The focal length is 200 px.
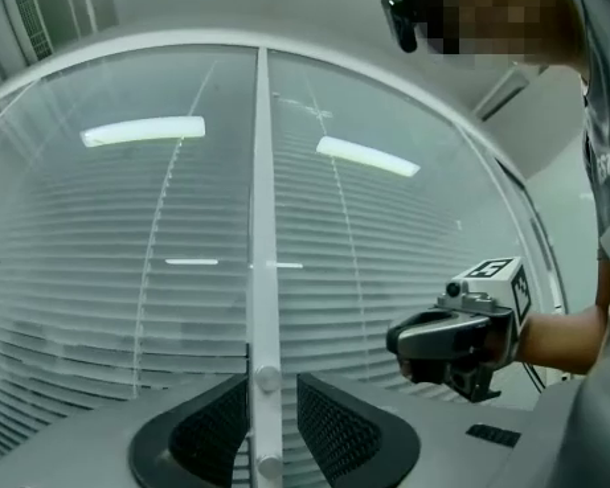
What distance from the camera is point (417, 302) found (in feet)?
1.228

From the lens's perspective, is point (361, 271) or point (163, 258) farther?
point (361, 271)

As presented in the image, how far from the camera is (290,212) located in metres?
0.353

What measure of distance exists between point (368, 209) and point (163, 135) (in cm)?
46.1

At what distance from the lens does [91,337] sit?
154 mm

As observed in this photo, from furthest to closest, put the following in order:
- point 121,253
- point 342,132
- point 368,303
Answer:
point 342,132 > point 368,303 > point 121,253

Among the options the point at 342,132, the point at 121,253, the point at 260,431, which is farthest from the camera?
the point at 342,132

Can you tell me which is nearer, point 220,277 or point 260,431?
point 260,431

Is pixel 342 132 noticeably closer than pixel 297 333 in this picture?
No

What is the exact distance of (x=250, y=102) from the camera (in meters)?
0.472

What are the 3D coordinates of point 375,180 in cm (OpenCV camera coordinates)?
(17.3, -15.8, 49.4)

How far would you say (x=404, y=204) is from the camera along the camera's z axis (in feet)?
1.629

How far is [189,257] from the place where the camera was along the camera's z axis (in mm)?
252

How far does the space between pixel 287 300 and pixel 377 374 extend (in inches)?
7.64

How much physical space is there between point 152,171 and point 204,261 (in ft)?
0.695

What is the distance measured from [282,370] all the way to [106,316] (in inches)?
10.12

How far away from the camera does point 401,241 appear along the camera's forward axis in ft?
1.412

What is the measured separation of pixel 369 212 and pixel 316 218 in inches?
5.28

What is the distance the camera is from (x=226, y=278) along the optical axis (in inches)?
10.00

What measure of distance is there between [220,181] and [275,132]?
216 mm

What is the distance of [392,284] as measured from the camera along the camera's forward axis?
36.7cm

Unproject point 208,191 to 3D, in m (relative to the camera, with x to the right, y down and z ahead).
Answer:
(-0.157, -0.093, 0.309)

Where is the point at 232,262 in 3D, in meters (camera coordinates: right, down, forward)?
(-0.102, 0.025, 0.267)
